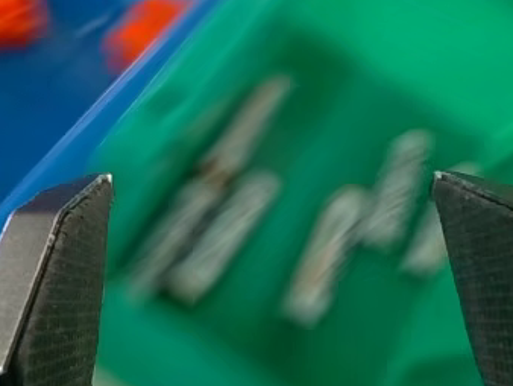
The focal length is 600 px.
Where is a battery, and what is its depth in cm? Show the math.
Position in the image: (217, 246)
Edge pixels: (210, 224), (240, 247)
Span in pixels = √((240 − 210)² + (247 − 224)²) = 38 px
Real span ≈ 1.3 cm
Depth = focal length × real span / span in pixels = 600 × 1.3 / 38 = 20.5 cm
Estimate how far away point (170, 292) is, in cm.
18.8
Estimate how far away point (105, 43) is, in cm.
22.4
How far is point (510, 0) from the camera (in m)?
0.19
